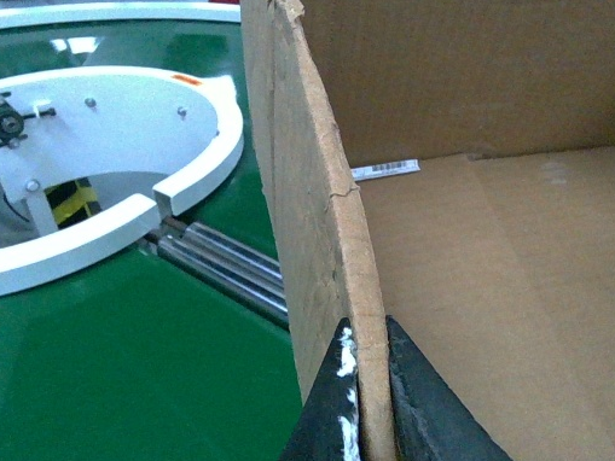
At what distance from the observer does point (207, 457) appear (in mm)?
379

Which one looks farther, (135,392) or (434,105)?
(135,392)

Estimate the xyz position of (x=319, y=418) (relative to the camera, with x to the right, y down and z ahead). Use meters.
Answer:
(0.002, 0.027, 0.070)

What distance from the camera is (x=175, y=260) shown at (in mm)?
551

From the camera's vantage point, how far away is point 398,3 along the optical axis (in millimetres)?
252

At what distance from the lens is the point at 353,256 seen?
0.295 ft

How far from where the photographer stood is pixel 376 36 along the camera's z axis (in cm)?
26.7

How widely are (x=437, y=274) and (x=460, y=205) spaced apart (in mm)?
63

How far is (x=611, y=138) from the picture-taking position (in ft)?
1.25

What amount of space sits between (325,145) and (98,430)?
38.4 centimetres

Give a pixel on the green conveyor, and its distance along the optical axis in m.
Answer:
(109, 384), 0.431 m

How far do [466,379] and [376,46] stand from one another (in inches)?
7.67

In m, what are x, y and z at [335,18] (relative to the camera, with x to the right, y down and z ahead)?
(0.015, -0.112, 0.254)

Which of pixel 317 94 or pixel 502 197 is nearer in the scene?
pixel 317 94

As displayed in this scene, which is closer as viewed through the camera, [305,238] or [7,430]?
[305,238]

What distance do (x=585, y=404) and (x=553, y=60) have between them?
0.683 feet

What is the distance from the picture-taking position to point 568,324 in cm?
29.5

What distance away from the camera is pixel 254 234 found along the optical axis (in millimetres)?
585
